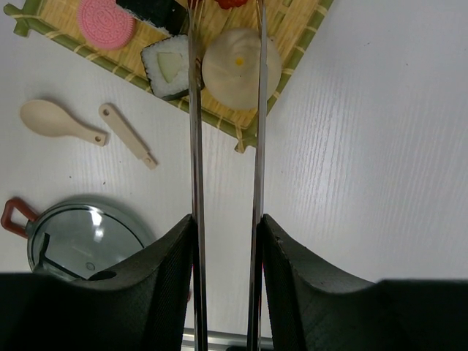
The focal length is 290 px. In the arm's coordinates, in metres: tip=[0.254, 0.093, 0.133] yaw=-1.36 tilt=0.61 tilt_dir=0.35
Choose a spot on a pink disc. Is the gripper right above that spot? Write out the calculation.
Pink disc: at (106, 25)
Spot straight below the gripper: (240, 165)
Offset right in the image ≈ -0.107 m
Offset up in the image ≈ 0.115 m
Image right, in the arm's axes = (cos(yaw), sin(yaw)) = (cos(-1.36), sin(-1.36)) = (0.209, -0.978)
Image up, in the arm's axes = (-sin(yaw), cos(yaw)) = (0.978, 0.209)
Move = offset right × image right + offset up × image up = -0.107 × (0.209, -0.978) + 0.115 × (0.978, 0.209) = (0.090, 0.129) m
New position = tip + move = (0.254, 0.093) + (0.090, 0.129) = (0.344, 0.222) m
Length of the move = √(0.090² + 0.129²) = 0.157 m
Lined up (within 0.02 m)? 0.157 ≥ 0.02, so no
